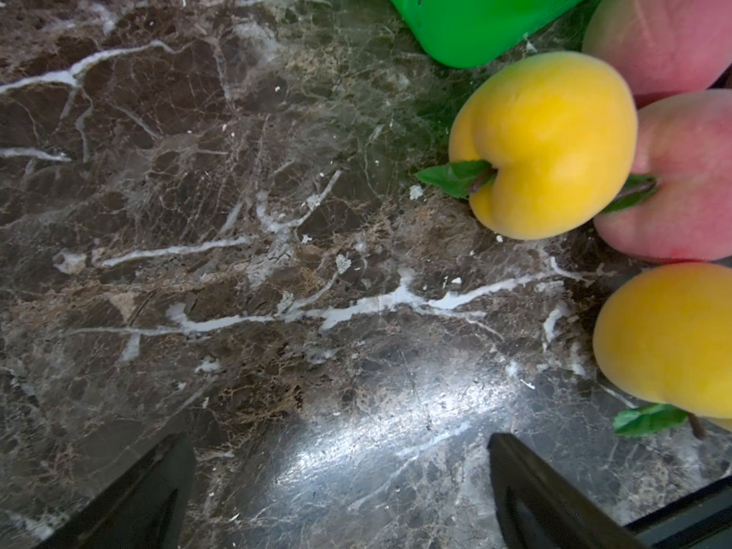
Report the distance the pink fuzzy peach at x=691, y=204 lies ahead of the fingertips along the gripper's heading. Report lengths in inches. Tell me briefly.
Still 3.2 in.
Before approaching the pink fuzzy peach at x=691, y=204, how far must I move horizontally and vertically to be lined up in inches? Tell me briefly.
6.5 in right and 1.9 in up should do it.
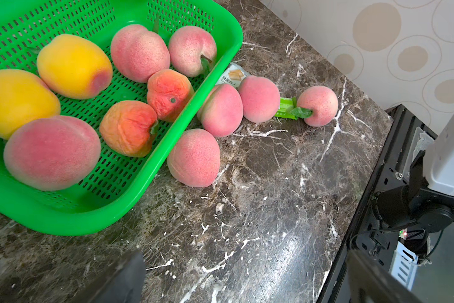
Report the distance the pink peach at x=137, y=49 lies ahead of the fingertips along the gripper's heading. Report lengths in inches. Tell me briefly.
Still 10.5 in.
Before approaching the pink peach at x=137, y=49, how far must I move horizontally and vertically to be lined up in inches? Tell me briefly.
6.0 in left and 2.3 in up should do it.
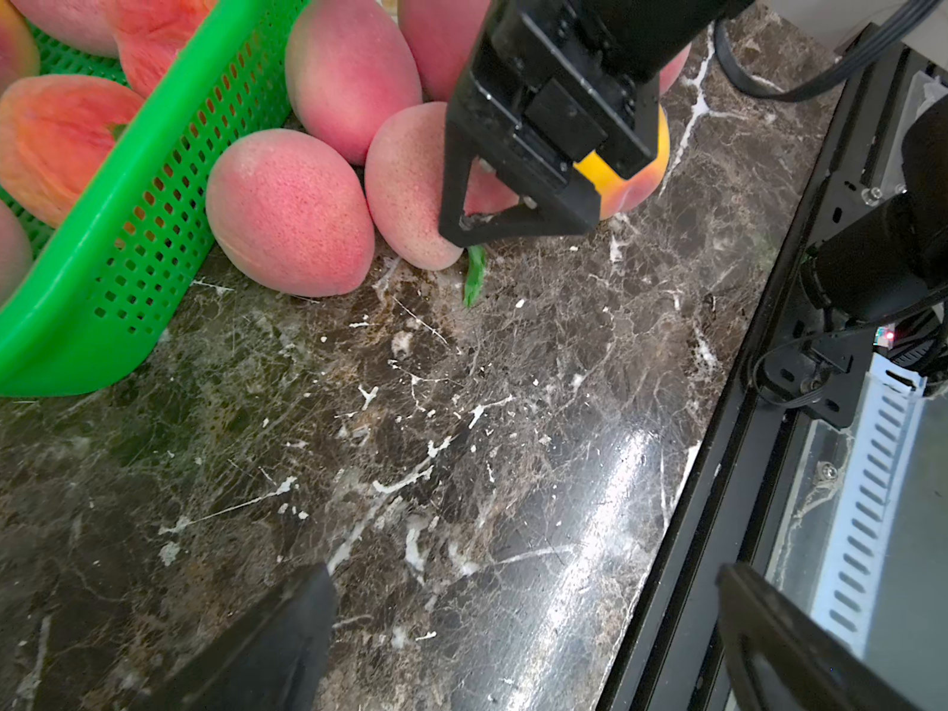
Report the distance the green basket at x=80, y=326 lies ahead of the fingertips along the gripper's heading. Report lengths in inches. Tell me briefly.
Still 3.3 in.
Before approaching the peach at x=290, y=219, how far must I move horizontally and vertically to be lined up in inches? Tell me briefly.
4.2 in left and 2.2 in up should do it.
